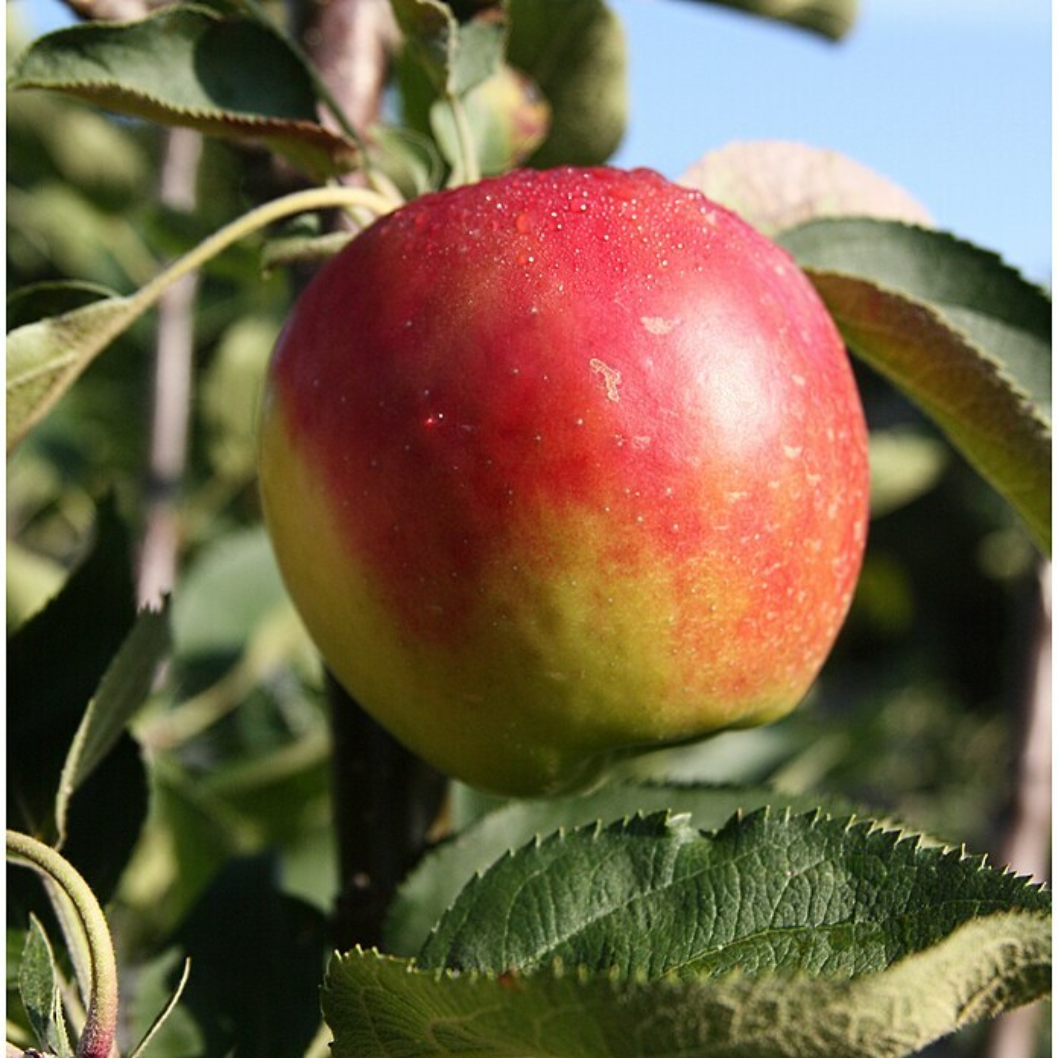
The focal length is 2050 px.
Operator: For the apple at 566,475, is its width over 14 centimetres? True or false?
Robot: False
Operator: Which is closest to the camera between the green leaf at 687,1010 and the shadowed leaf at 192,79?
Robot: The nearer one is the green leaf.
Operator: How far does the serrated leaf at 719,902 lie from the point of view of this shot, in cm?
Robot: 25.1 centimetres.
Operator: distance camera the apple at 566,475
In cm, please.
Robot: Roughly 26.3 centimetres.
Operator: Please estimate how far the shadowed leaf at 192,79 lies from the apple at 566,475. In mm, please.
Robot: Around 84 millimetres.
